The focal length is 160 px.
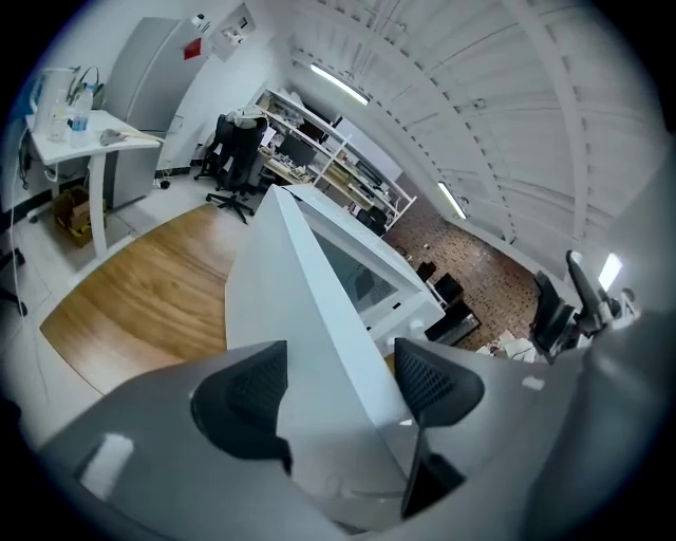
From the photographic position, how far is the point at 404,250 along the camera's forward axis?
4.42 m

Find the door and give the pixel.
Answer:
(284, 284)

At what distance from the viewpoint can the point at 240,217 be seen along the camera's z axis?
179.9cm
